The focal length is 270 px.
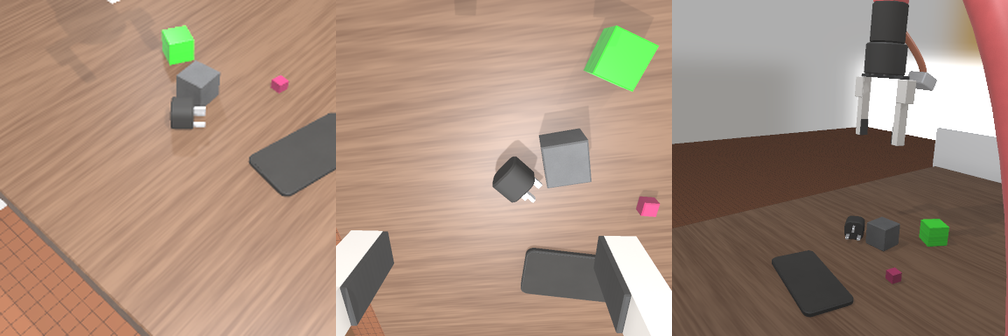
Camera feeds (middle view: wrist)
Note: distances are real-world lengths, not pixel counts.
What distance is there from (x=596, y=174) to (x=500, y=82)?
0.147 meters

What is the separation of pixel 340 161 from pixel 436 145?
117mm

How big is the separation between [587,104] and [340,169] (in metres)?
0.290

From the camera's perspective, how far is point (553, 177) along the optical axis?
0.883ft

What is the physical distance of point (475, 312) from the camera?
0.413m

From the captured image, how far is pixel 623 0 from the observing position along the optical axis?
244mm

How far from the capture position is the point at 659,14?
0.808 feet

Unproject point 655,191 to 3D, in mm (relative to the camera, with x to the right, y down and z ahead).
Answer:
(177, 27, 316)

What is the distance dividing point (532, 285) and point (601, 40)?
1.009ft

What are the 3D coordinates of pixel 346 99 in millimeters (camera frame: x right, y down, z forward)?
(-166, -73, 296)

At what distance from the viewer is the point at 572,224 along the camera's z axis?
0.341 m

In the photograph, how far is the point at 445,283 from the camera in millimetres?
393

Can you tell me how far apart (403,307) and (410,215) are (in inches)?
6.62

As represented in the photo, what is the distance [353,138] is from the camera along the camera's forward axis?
314 millimetres

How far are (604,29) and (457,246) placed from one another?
30.1cm

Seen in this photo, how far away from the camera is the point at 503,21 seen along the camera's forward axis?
0.257m

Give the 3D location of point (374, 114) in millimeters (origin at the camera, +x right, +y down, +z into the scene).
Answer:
(-139, -57, 301)

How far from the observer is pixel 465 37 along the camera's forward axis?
0.265m
